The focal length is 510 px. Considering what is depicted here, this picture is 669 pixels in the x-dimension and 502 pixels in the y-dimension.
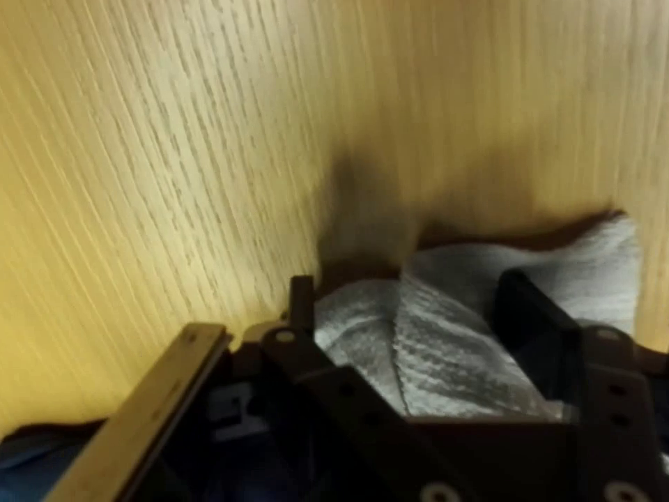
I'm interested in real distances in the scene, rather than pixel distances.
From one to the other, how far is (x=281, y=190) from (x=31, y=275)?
11.1 cm

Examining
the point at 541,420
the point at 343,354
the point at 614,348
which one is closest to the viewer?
the point at 541,420

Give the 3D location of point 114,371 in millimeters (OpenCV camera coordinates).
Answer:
(-96, 53, 221)

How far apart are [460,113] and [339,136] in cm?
3.6

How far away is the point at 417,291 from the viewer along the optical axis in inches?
6.35

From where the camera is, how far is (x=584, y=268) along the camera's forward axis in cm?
15.8

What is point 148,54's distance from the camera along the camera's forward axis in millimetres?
151

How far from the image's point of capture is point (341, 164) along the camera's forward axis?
0.159 meters

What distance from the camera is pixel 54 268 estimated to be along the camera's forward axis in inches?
7.70

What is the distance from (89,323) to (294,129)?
123 mm

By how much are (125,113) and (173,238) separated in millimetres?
45

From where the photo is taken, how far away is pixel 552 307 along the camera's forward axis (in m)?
0.142

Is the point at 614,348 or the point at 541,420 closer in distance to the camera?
the point at 541,420

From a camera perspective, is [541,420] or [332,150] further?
[332,150]

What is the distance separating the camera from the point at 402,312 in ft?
0.537

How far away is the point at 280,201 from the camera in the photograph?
0.169 meters

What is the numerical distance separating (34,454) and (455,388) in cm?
19.2

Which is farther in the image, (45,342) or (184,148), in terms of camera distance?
(45,342)

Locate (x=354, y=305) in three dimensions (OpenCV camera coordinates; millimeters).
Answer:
(6, 18, 167)

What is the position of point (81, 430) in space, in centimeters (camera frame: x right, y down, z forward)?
(-11.9, 8.5, 23.8)

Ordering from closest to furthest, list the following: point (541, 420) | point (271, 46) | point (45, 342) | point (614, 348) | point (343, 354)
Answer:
1. point (541, 420)
2. point (614, 348)
3. point (271, 46)
4. point (343, 354)
5. point (45, 342)

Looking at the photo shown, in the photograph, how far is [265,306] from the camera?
192 millimetres

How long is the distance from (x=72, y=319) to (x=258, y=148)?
4.49 inches
